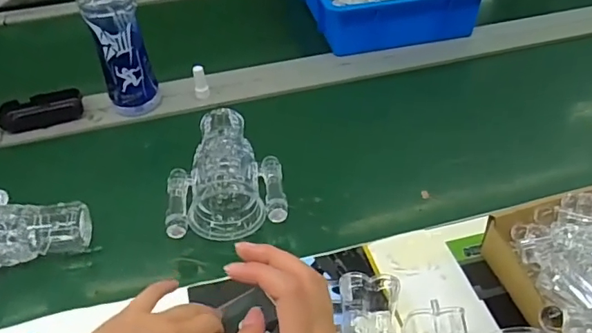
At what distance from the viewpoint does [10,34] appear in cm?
96.1

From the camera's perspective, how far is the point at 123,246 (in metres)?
0.806

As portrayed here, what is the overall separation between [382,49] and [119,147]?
17.40 inches

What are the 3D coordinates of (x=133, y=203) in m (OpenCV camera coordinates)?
(-0.255, 0.058, 0.802)

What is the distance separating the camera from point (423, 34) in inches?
32.60

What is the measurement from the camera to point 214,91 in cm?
75.3

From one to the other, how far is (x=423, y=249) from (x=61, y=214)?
1.231 feet

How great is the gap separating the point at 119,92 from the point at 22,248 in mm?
251

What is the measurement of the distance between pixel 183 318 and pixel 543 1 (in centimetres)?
142.3

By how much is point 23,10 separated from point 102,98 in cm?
38.6

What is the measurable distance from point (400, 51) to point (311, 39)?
0.793ft

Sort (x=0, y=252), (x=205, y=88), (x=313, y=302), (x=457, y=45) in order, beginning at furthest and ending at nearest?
(x=457, y=45) > (x=205, y=88) > (x=0, y=252) > (x=313, y=302)

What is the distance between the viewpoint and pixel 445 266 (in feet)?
1.689

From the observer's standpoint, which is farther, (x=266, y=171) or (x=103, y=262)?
(x=103, y=262)

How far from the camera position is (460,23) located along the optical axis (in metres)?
0.829

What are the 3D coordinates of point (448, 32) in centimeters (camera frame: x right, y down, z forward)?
(25.3, -22.1, 83.5)

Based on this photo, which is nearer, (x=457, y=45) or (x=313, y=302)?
(x=313, y=302)

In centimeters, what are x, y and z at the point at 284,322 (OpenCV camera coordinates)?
(-0.7, 8.8, 29.0)

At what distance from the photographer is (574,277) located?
44.1cm

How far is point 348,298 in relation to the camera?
454mm

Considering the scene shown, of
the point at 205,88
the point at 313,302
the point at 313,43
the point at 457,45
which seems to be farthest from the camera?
the point at 313,43

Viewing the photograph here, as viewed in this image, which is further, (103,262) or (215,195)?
(103,262)

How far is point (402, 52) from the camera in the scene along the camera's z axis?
82.6cm
